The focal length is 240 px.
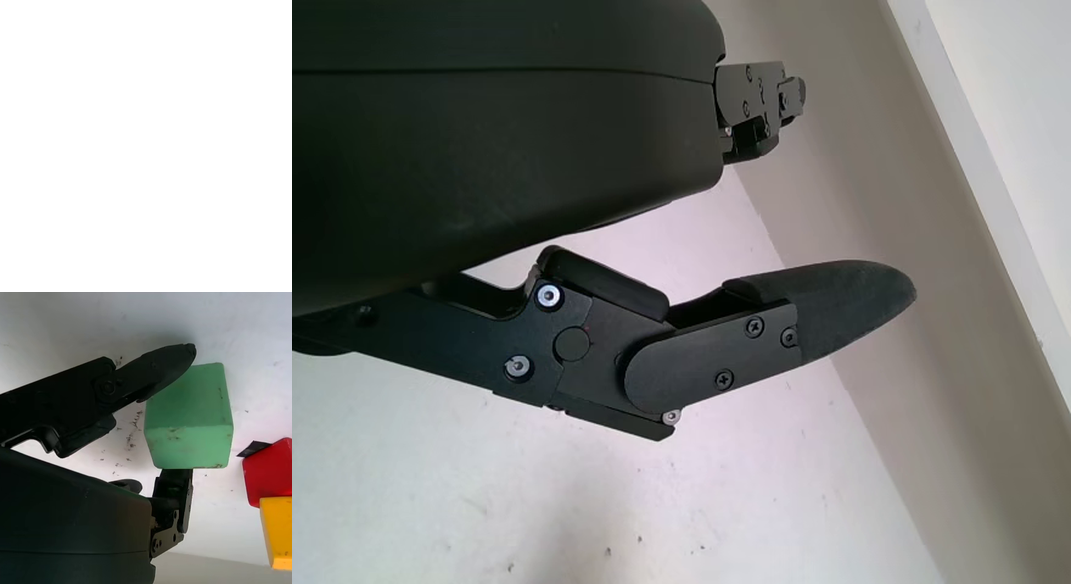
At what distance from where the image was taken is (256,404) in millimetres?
175

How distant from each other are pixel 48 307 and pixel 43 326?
0.044 feet

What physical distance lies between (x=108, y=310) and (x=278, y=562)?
0.194m

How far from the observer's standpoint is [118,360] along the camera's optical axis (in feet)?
0.495

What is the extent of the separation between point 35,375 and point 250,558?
73.0 cm

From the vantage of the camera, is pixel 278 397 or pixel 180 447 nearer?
pixel 180 447

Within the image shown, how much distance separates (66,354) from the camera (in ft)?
0.491

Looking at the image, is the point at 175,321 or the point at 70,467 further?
the point at 70,467

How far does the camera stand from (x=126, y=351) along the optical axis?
5.74 inches

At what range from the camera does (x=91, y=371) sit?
8.7cm

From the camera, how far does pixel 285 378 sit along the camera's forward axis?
0.504 ft

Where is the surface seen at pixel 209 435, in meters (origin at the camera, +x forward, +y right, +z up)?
(0.126, 0.033, 0.001)

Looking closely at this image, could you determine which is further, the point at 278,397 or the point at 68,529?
the point at 278,397

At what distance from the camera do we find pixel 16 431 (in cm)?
7.1

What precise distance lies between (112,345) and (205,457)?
8.6cm

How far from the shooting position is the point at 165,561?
28.38 inches

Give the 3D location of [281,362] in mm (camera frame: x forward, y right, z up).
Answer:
(144, 79, 44)

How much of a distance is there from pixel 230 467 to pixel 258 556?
0.512 meters

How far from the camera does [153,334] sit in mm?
135

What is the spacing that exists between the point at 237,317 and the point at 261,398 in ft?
0.214

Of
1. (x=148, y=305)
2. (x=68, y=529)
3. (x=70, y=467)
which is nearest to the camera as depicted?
(x=68, y=529)

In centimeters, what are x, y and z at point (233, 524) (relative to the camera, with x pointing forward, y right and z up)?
(42.5, 15.2, -15.1)

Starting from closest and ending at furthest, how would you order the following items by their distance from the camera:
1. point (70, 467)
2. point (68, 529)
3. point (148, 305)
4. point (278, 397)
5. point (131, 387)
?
point (68, 529)
point (131, 387)
point (148, 305)
point (278, 397)
point (70, 467)
